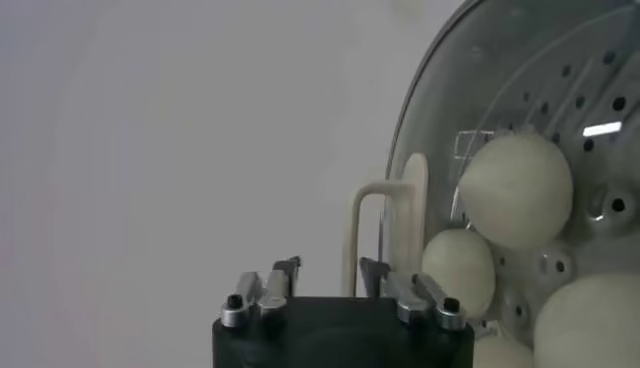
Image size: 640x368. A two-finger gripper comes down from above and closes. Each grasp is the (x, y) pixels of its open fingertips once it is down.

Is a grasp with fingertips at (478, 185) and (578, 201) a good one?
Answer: Yes

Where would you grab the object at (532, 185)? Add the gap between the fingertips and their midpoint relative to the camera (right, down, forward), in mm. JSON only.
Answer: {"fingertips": [[496, 132], [544, 256]], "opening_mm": 90, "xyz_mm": [128, 2, 212]}

